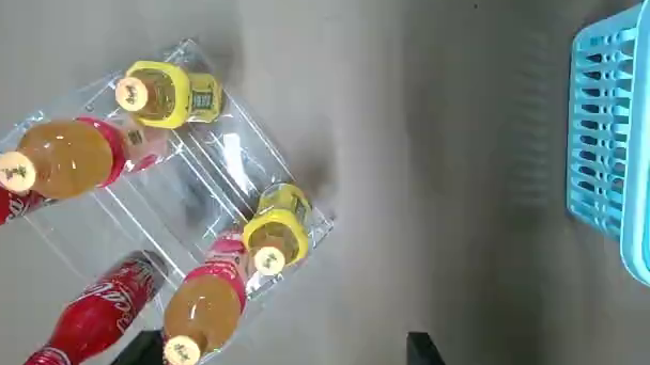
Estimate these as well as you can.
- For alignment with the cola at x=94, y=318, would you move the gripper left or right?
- Left.
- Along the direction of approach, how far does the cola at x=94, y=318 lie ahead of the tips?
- 0.168m.
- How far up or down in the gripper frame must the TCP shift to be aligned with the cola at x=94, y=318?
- 0.064m down.
